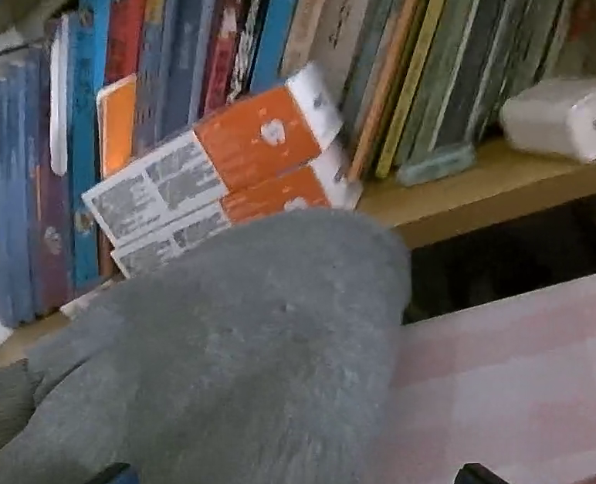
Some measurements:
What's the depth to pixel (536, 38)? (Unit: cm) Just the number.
26.4
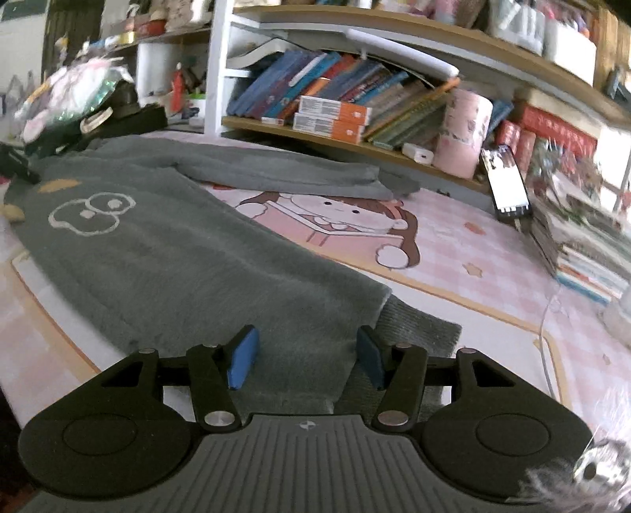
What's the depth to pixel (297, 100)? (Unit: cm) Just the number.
60.8
